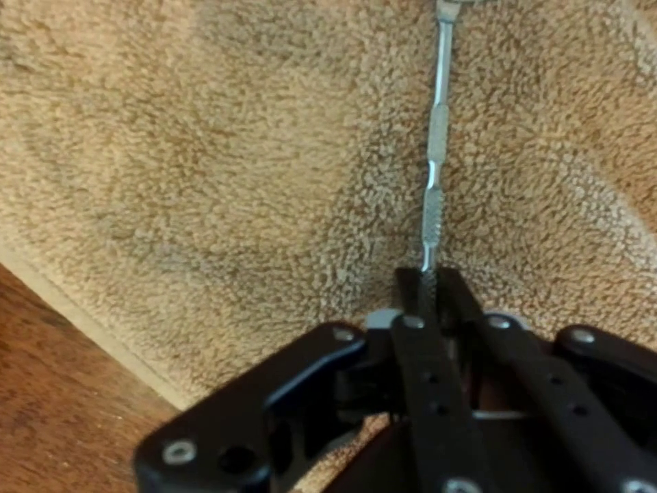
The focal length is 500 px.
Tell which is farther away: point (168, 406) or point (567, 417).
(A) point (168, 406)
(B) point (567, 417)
(A) point (168, 406)

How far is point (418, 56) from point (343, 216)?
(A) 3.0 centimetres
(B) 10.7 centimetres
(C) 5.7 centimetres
(C) 5.7 centimetres

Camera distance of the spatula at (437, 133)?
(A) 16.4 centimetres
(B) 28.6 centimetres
(A) 16.4 centimetres

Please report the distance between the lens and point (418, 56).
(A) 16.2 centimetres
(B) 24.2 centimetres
(A) 16.2 centimetres

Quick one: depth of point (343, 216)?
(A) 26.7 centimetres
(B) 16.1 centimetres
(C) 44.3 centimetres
(B) 16.1 centimetres

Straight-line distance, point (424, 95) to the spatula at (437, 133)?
1.3 centimetres

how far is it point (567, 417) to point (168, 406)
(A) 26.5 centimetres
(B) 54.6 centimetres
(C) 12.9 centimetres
(C) 12.9 centimetres

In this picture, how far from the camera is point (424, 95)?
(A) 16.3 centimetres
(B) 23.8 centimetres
(A) 16.3 centimetres

